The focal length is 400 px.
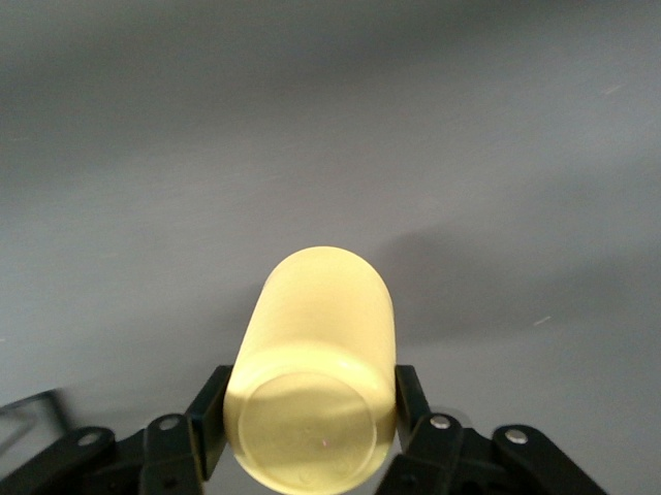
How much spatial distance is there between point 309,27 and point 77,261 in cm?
24.6

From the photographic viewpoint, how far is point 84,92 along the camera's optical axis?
289 mm

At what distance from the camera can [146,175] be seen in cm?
29.4

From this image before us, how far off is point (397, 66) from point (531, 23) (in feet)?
0.29

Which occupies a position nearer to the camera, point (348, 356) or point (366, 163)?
point (348, 356)

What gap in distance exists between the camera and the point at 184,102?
0.28 meters

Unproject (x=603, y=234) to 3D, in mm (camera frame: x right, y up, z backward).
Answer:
(185, 10, -271)

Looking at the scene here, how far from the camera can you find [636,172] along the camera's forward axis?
26.3 cm

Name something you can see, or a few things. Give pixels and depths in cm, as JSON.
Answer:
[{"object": "yellow cup", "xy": [321, 340], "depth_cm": 12.8}]

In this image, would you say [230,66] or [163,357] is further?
[163,357]

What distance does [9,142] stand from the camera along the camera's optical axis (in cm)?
30.0

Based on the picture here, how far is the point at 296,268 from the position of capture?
18.6 cm

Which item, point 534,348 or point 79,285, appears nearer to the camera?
point 534,348

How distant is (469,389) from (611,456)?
0.12 metres

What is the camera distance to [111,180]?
0.974 ft

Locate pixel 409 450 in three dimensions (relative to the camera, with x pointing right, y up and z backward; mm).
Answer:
(19, -50, -99)

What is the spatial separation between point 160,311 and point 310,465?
0.22 m

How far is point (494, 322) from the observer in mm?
286
